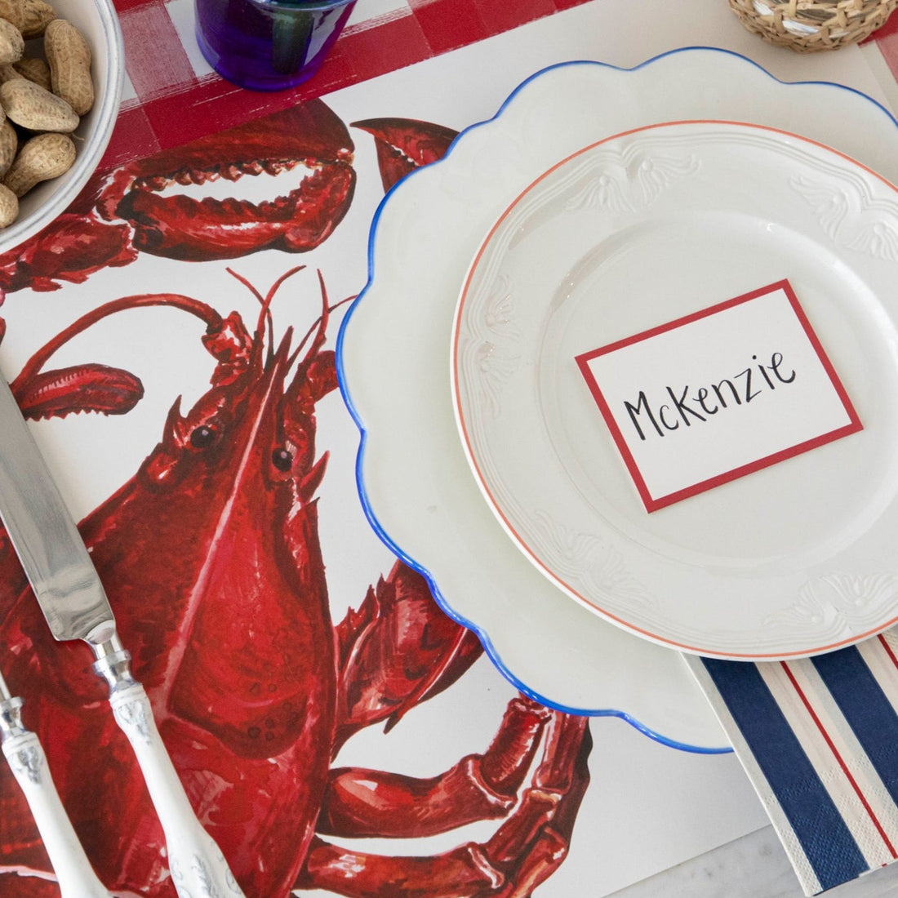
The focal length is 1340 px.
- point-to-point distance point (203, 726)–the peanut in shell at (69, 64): 26 centimeters
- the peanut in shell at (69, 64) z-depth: 50 centimeters
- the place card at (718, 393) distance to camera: 54 centimeters
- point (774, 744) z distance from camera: 51 centimeters
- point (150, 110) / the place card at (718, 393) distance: 27 centimeters
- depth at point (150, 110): 57 centimeters
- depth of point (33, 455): 53 centimeters
